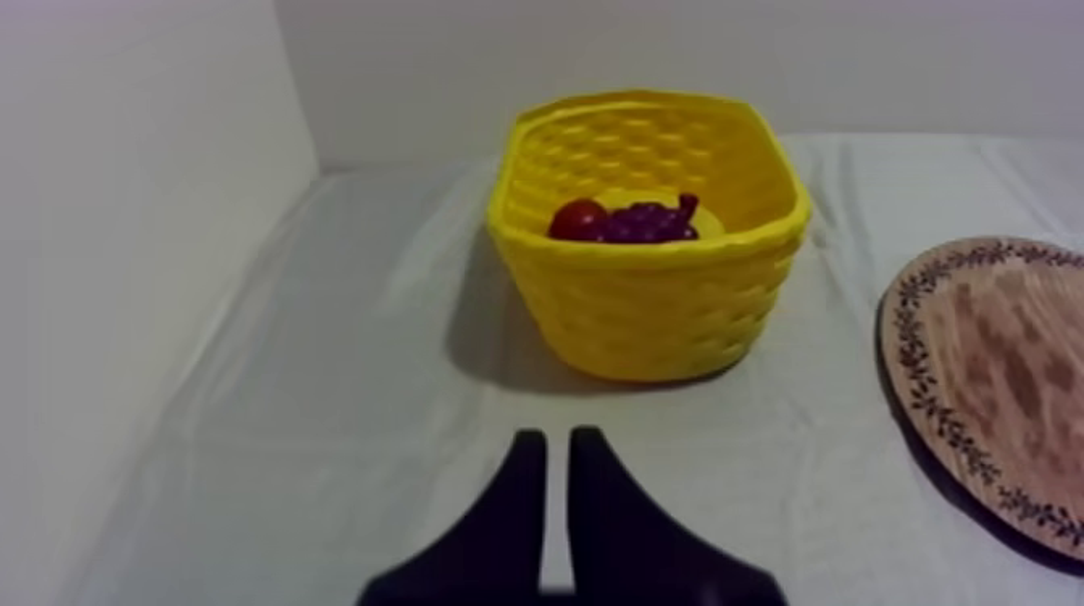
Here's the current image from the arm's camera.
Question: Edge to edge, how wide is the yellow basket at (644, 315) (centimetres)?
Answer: about 17.6 centimetres

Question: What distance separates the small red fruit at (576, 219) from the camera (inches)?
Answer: about 18.6 inches

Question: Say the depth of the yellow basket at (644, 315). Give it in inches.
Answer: about 13.5 inches

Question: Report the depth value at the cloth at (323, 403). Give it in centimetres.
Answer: about 41.9 centimetres

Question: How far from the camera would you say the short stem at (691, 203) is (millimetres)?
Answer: about 465 millimetres

